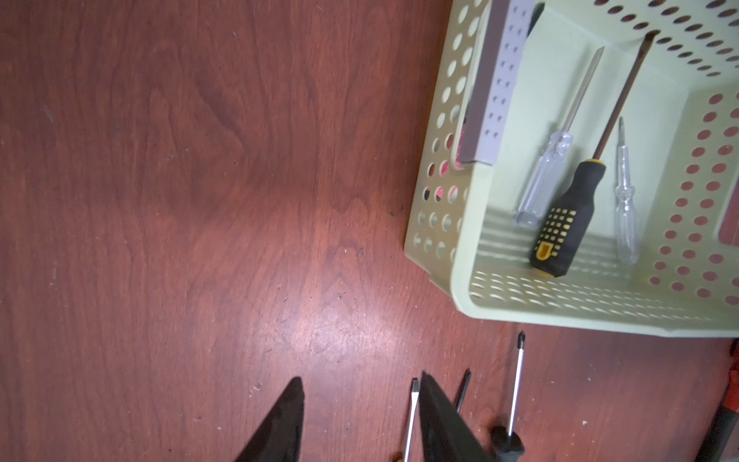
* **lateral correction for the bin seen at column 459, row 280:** right
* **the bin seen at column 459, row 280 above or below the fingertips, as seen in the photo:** above
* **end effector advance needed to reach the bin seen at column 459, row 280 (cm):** 3.4
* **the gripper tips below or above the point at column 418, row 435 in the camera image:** above
